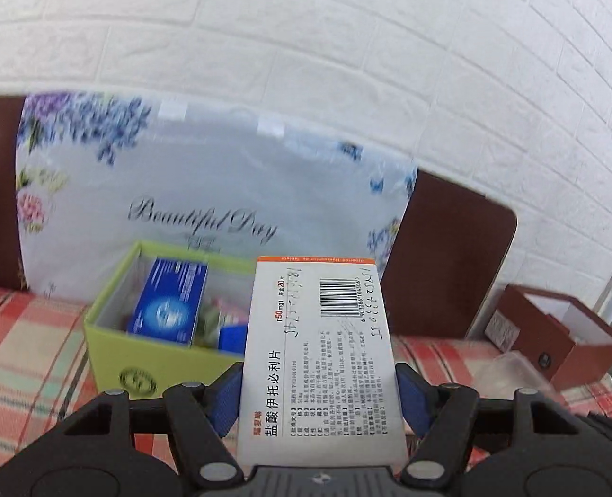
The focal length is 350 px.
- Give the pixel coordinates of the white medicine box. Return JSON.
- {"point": [321, 361]}
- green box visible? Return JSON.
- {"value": true}
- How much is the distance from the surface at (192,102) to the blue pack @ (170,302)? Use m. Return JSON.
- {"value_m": 0.210}
